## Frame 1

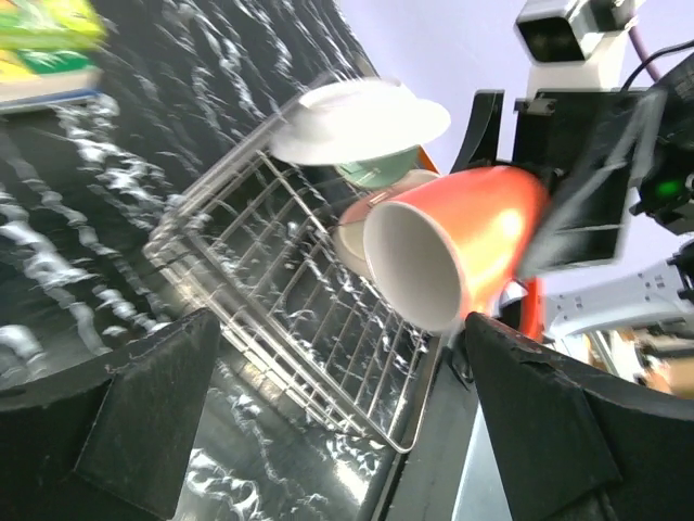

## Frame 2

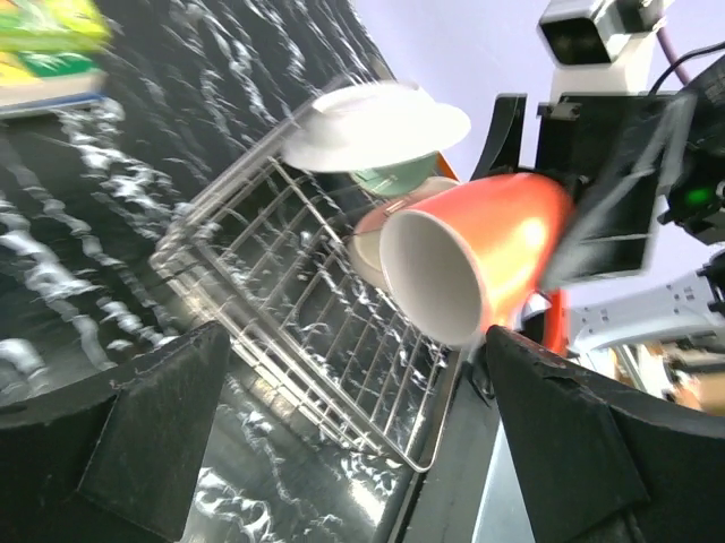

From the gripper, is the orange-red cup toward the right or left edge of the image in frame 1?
right
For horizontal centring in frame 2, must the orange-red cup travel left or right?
left
